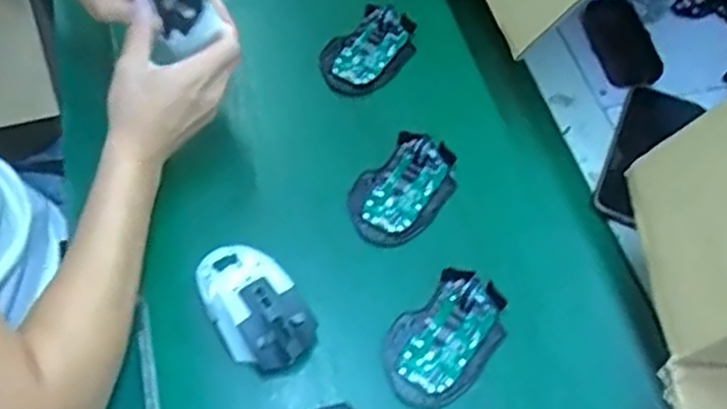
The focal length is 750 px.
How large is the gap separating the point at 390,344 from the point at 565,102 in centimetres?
30.9

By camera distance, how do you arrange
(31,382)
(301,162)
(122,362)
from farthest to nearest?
1. (301,162)
2. (122,362)
3. (31,382)

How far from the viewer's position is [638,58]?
2.478 ft

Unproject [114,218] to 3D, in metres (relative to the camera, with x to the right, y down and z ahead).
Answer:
(-0.180, 0.010, 0.545)

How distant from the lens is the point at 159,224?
0.61 meters

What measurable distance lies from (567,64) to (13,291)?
1.848 ft

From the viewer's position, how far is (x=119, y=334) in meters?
0.54

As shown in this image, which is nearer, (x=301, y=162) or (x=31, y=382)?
(x=31, y=382)

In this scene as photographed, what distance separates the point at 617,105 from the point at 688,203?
0.25 meters

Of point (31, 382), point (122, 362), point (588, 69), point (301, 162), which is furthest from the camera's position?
point (588, 69)

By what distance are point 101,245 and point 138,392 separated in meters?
0.11

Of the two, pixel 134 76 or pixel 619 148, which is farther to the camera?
pixel 619 148

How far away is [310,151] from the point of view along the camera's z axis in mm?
681

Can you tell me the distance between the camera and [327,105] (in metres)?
0.71

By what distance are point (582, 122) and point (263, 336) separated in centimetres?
37.0

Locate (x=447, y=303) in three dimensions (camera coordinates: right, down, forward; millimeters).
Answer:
(67, 79, 597)

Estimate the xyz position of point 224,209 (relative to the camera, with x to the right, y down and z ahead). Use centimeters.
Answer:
(-11.8, 0.4, 64.1)

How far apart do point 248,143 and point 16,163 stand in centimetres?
29.2

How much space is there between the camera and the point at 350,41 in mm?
756

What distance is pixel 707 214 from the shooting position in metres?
0.49

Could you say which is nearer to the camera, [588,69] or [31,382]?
[31,382]

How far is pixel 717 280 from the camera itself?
461 millimetres

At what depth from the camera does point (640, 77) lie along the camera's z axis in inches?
29.44
